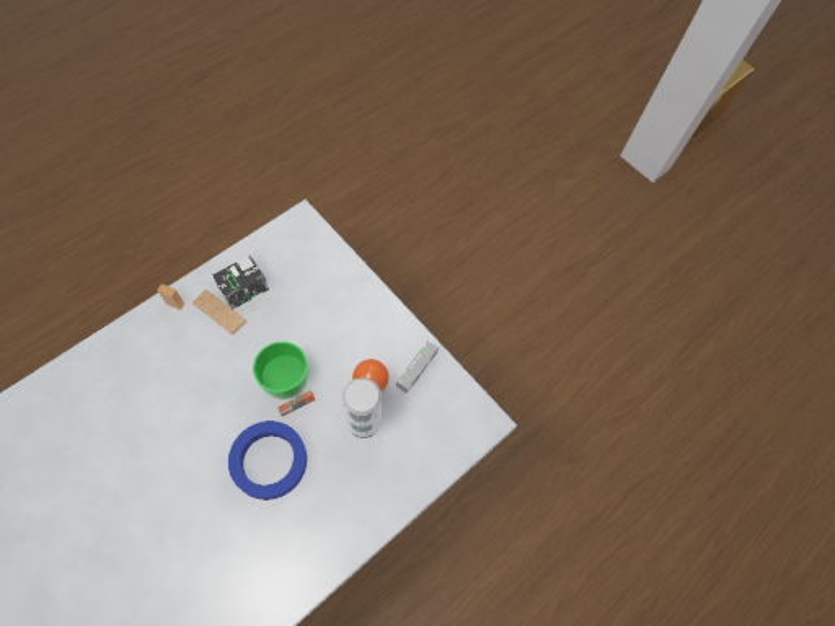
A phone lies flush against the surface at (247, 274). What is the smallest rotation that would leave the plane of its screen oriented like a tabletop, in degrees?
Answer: 1 degree
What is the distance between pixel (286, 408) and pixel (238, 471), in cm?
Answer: 11.1 cm
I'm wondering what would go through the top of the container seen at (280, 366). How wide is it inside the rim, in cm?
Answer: 7.6 cm
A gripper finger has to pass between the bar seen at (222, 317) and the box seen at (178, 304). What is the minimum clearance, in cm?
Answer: 1.3 cm
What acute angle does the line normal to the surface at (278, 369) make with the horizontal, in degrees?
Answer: 89 degrees
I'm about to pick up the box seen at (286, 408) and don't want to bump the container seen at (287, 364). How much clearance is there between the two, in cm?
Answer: 0.9 cm
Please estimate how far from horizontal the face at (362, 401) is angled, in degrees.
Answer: 1 degree
